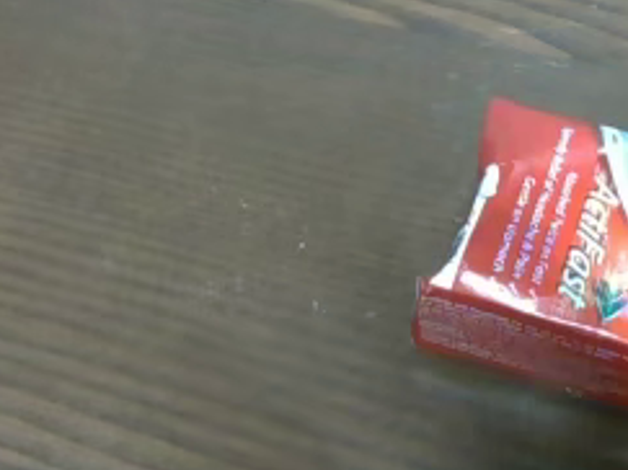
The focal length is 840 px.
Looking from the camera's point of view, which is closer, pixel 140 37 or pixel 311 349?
pixel 311 349

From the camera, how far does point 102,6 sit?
0.33m

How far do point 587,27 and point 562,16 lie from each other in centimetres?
1.1

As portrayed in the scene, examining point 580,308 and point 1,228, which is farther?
point 1,228

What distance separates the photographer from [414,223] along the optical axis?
0.25 meters

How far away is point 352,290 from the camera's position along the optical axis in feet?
0.79

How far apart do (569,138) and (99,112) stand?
0.505 feet

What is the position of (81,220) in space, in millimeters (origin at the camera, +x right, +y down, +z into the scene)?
(-65, -4, 268)

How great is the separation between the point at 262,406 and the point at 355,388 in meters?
0.02

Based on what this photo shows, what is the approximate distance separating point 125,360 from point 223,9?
0.14 metres

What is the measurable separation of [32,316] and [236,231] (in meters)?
0.06

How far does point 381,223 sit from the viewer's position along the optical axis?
254mm

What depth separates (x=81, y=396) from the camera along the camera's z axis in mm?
231

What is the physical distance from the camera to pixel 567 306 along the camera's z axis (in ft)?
0.64

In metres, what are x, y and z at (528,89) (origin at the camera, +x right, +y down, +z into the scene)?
(0.073, -0.050, 0.282)

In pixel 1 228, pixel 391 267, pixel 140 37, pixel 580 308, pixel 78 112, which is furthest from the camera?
pixel 140 37

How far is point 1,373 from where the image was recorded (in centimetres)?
23.9

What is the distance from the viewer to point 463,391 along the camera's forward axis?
217mm

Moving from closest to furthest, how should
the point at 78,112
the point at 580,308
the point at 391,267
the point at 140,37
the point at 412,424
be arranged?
the point at 580,308
the point at 412,424
the point at 391,267
the point at 78,112
the point at 140,37

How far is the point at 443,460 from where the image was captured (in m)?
0.21

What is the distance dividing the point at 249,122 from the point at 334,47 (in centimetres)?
4.4

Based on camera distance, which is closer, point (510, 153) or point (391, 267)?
point (510, 153)

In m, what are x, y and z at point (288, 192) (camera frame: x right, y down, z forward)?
(-0.006, -0.013, 0.266)
